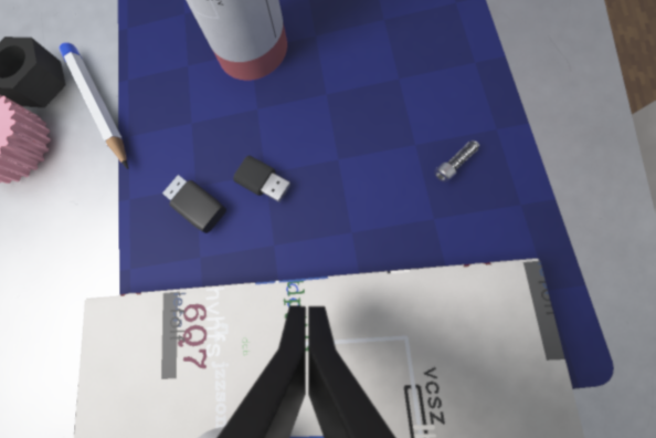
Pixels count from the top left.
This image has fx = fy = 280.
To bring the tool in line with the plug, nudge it left.
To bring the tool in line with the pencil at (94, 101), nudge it left.
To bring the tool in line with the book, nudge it right.
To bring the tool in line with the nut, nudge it left.
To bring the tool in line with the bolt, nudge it right.
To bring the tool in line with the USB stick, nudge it left.
